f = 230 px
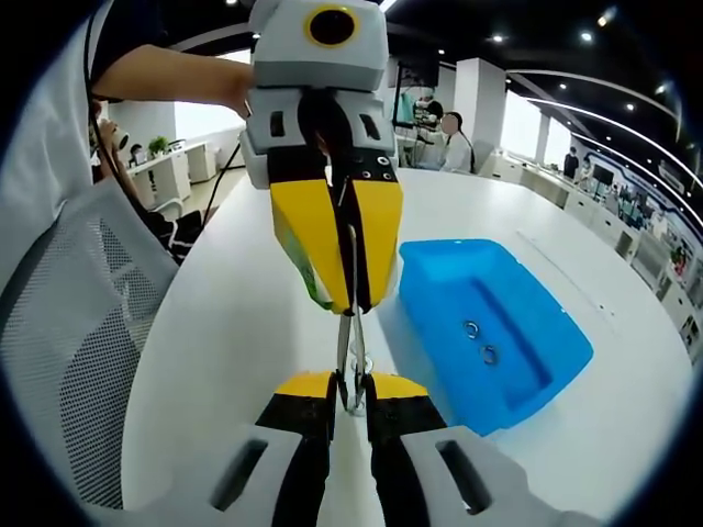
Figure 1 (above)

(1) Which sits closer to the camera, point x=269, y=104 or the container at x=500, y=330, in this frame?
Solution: point x=269, y=104
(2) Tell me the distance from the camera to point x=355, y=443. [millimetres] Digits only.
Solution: 113
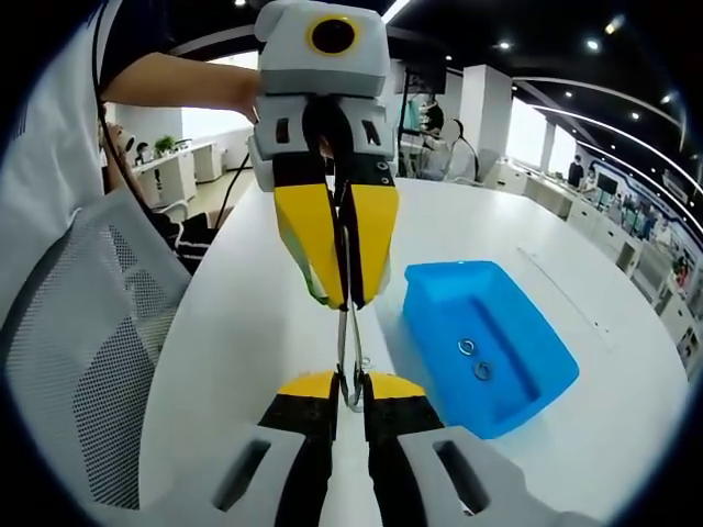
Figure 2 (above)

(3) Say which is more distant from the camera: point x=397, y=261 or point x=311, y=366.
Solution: point x=397, y=261
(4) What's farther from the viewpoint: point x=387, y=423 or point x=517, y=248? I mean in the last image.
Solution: point x=517, y=248
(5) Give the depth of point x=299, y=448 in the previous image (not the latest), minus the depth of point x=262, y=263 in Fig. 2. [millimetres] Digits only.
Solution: -246
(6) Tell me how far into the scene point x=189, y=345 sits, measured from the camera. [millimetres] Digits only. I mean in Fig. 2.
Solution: 176
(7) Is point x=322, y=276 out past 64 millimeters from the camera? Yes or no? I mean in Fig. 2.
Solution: Yes.
